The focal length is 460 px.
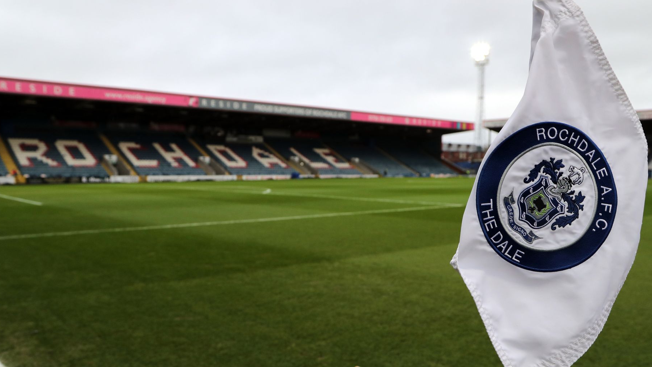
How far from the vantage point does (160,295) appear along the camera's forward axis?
4.49 meters

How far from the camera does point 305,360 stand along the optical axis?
2.97 meters

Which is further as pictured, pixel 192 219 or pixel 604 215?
pixel 192 219

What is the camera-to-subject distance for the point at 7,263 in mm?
5962

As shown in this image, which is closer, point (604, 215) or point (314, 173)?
point (604, 215)

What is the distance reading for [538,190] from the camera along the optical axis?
146cm

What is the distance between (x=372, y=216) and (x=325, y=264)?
549cm

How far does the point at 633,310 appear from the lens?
13.1 ft

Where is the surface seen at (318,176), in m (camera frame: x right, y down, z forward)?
(-0.65, -0.59, 40.65)

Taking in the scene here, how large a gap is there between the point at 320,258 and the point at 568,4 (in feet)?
16.6

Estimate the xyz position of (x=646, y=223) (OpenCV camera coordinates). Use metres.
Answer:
(6.90, 0.87, 9.88)

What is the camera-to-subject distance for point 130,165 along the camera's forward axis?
33949 mm

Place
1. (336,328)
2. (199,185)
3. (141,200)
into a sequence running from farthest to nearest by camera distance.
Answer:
(199,185), (141,200), (336,328)

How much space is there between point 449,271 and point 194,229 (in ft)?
17.8

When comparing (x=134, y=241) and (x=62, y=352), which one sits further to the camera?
(x=134, y=241)

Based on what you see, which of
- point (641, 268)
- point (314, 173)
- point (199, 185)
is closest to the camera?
point (641, 268)

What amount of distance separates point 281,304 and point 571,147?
10.5 ft

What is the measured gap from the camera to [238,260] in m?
6.06

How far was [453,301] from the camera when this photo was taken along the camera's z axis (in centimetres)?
426

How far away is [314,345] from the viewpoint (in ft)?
10.6

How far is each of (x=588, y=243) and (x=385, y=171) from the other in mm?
44048

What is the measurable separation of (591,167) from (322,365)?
2089mm

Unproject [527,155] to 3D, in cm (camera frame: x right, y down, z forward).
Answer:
(64, -9, 147)
